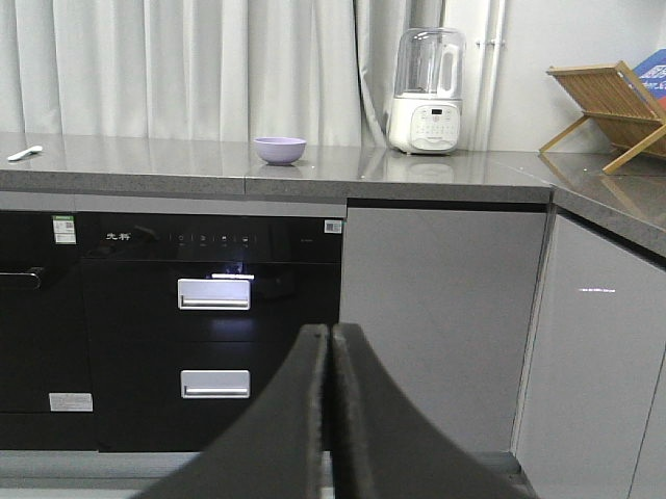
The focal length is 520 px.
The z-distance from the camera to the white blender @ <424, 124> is 1.528 meters.
